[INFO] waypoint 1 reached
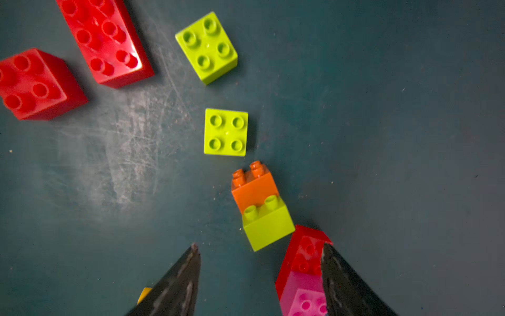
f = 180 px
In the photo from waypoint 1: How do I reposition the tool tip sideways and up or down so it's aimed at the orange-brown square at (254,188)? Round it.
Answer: The move is 0 centimetres left and 1 centimetre up.
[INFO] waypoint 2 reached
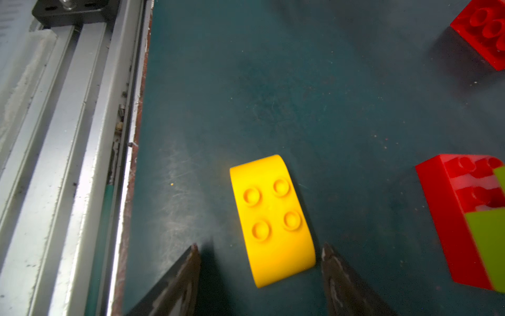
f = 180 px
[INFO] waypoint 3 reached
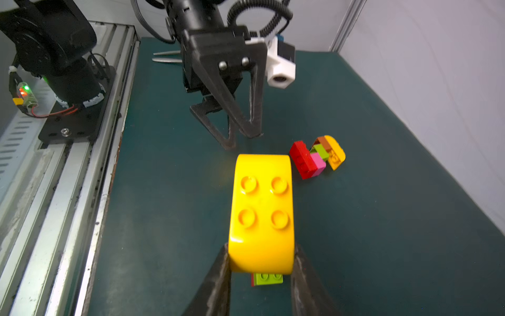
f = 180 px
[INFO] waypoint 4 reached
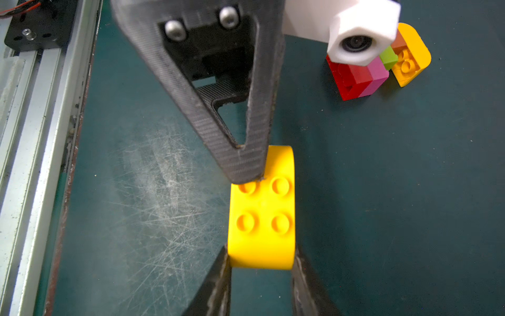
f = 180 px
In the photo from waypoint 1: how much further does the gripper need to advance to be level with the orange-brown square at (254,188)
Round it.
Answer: About 4 centimetres along the axis.
